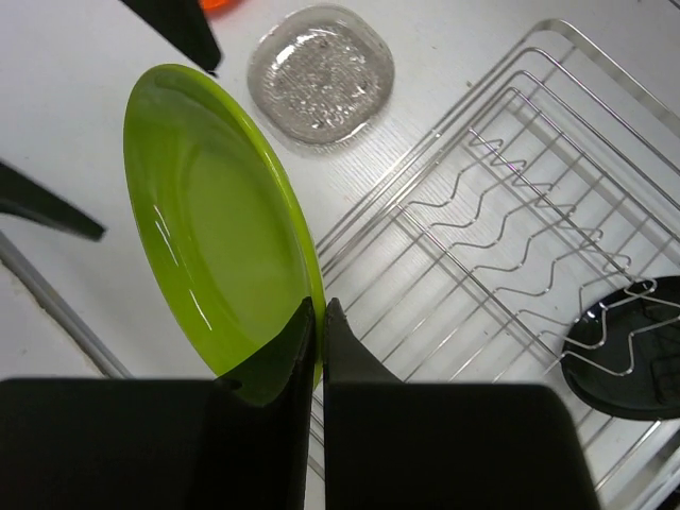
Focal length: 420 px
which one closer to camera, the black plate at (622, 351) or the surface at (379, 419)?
the surface at (379, 419)
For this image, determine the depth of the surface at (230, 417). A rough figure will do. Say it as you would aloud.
four centimetres
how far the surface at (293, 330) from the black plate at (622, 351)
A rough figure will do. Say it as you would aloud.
thirty-seven centimetres
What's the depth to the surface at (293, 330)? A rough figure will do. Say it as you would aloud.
eleven centimetres
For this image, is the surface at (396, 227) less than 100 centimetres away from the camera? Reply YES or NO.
YES
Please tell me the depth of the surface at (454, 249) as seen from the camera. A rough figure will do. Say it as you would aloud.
forty-four centimetres
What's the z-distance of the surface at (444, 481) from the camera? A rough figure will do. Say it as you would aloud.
three centimetres
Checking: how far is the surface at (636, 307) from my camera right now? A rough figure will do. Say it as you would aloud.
thirty-eight centimetres
